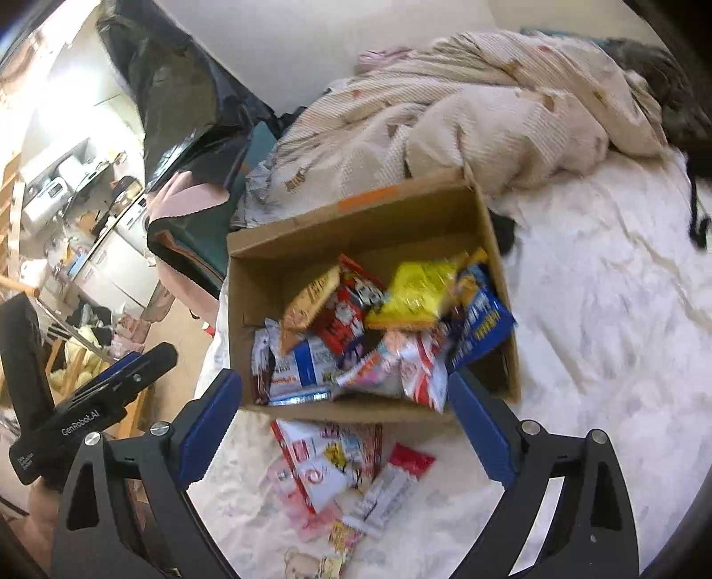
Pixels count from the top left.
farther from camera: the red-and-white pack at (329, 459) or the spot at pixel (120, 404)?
the red-and-white pack at (329, 459)
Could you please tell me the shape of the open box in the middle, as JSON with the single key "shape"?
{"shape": "rectangular"}
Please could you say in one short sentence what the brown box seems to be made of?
The brown box seems to be made of cardboard.
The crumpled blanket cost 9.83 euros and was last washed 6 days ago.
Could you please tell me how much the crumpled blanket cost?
9.83 euros
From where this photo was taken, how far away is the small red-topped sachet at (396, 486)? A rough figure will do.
8 in
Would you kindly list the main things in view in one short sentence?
There is an open box, several colourful packets, a bed with a white sheet, a crumpled blanket, a black plastic bag and a gripper.
